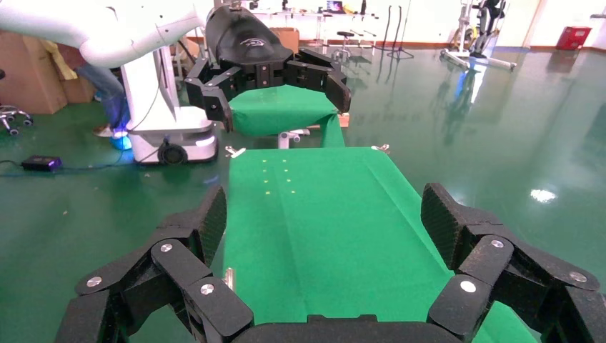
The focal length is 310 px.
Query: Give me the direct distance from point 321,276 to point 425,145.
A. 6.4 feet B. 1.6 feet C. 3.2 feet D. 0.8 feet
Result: A.
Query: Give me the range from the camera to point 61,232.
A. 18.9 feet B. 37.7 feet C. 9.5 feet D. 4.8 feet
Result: D.
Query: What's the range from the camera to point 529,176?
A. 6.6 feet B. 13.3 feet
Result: A.
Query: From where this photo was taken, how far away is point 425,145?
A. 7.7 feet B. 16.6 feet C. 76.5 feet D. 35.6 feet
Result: A.
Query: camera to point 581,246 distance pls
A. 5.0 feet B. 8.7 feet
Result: A.
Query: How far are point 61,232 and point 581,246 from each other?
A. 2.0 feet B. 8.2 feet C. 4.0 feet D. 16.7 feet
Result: B.
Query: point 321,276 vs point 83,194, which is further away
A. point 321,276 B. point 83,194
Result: B.
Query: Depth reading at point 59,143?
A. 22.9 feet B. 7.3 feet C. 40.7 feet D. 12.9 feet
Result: B.
